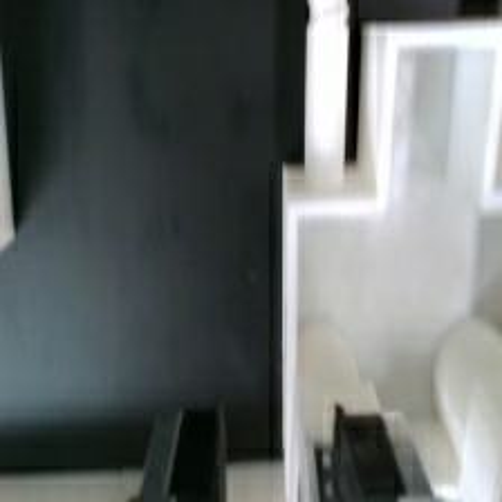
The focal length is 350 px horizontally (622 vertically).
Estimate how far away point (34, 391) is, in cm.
17.3
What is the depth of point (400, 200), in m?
0.151
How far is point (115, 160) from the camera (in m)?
0.152
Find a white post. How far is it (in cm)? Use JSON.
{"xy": [328, 30], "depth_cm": 13.1}
